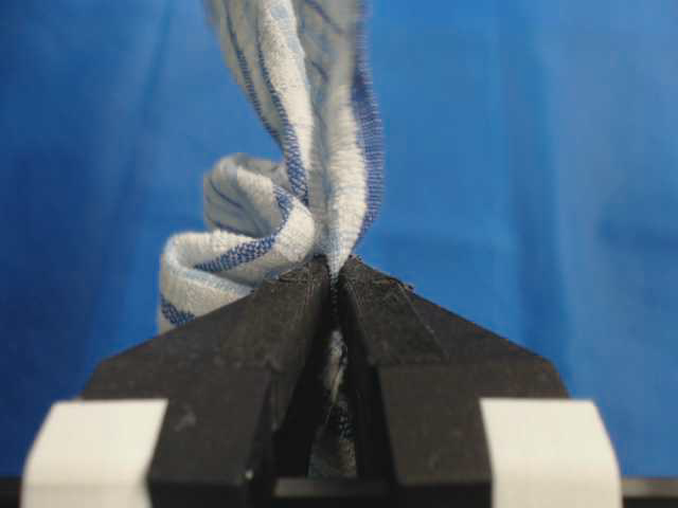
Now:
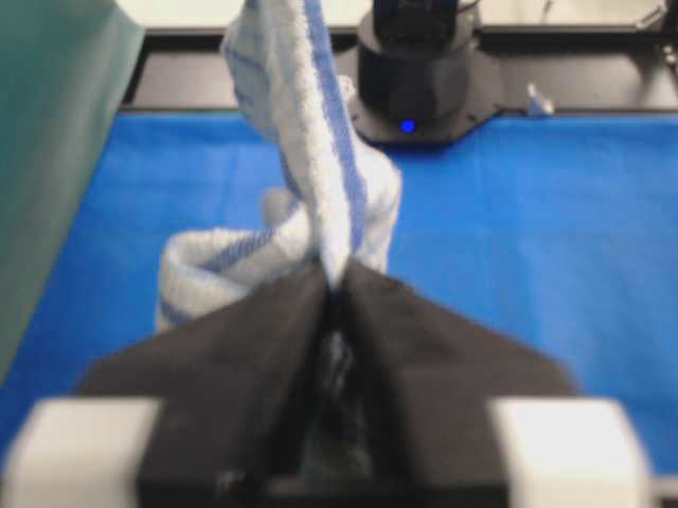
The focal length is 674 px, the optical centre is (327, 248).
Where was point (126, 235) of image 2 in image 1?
[57, 38]
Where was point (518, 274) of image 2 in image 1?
[526, 96]
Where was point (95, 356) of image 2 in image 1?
on the gripper
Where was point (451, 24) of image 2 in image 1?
out of view
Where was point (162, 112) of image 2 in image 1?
out of view
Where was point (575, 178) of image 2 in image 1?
out of view
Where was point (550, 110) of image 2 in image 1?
out of view
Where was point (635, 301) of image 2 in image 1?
[660, 131]
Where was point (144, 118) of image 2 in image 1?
out of view
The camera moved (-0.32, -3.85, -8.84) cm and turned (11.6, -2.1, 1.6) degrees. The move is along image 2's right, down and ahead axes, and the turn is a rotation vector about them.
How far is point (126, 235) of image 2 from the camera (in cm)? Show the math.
Match in image 1: (57, 38)
Lens distortion: small
Without the rotation = (57, 38) rotated by (-11.6, 2.1, -1.6) degrees = (92, 189)
Disparity in y = 189 - 235 = -46 px
Pixels from centre = 189 - 248 = -59 px
Depth = (focal length × move down - pixels from centre × move ahead) / disparity = (674 × (-3.85) - (-59) × (-8.84)) / (-46) = (-2594.9 - 521.56) / (-46) = -3116.46 / (-46) = 67.7 cm
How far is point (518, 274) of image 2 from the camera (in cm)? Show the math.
Match in image 1: (526, 96)
Lens distortion: small
Without the rotation = (526, 96) rotated by (-11.6, 2.1, -1.6) degrees = (545, 228)
Disparity in y = 228 - 274 = -46 px
Pixels from centre = 228 - 248 = -20 px
Depth = (focal length × move down - pixels from centre × move ahead) / disparity = (674 × (-3.85) - (-20) × (-8.84)) / (-46) = (-2594.9 - 176.8) / (-46) = -2771.7 / (-46) = 60.3 cm
